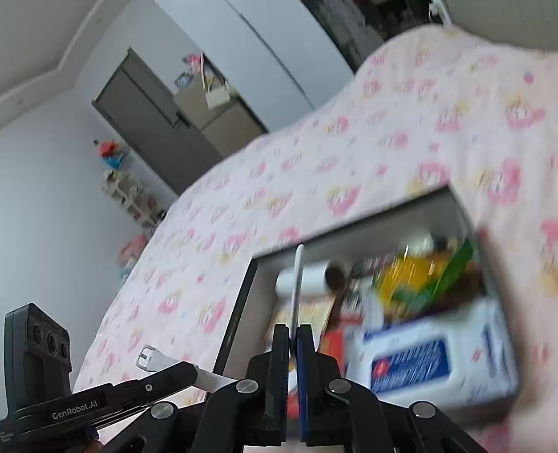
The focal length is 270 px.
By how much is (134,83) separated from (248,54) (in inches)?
57.44

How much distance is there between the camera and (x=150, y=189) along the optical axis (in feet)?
9.370

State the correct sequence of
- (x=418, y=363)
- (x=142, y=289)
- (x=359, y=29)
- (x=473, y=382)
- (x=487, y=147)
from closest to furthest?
(x=473, y=382) → (x=418, y=363) → (x=487, y=147) → (x=142, y=289) → (x=359, y=29)

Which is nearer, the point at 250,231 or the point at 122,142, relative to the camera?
the point at 250,231

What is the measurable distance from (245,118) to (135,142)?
156.1cm

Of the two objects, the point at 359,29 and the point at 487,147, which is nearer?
the point at 487,147

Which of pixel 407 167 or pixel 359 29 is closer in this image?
pixel 407 167

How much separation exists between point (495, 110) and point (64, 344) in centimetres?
71.0

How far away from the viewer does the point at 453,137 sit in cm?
43.8

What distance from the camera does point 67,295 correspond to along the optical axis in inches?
68.66

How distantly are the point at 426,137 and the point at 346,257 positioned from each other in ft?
1.189

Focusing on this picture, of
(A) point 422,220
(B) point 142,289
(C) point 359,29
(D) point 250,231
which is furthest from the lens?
(C) point 359,29

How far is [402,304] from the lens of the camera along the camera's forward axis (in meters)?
0.222

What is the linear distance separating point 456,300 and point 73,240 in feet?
8.785

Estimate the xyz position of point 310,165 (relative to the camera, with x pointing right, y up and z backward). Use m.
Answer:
(0.091, 0.182, -0.791)

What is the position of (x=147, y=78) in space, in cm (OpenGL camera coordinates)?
(-133.0, 155.3, -227.3)

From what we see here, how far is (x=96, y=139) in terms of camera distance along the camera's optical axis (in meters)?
2.471

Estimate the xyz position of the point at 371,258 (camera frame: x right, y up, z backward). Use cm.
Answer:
(12.2, -4.1, -34.7)

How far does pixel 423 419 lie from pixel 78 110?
11.845 feet

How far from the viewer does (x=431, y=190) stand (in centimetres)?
28.1

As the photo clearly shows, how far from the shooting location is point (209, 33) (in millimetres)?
1612

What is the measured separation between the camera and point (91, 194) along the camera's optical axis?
2.253 meters

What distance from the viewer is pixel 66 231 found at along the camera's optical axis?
6.349 ft
